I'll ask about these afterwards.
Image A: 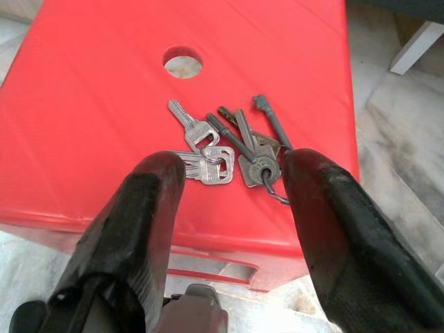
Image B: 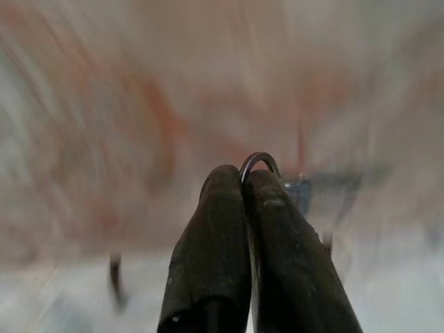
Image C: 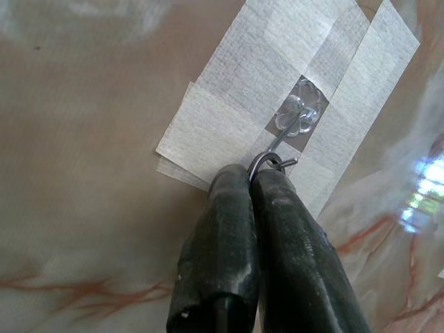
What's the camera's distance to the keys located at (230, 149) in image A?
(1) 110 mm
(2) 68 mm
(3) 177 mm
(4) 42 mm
(3) 177 mm
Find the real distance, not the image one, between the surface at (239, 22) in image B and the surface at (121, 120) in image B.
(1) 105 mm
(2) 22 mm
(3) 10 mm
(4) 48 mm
(1) 105 mm
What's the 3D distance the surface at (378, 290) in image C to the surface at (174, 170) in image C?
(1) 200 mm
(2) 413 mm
(1) 200 mm
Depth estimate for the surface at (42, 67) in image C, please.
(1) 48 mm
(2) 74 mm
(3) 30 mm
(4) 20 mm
(2) 74 mm
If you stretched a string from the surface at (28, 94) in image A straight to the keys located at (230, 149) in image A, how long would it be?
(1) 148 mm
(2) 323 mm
(1) 148 mm
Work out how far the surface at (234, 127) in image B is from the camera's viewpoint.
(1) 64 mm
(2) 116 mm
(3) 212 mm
(3) 212 mm
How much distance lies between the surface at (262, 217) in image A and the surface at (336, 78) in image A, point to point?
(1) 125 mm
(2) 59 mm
(1) 125 mm
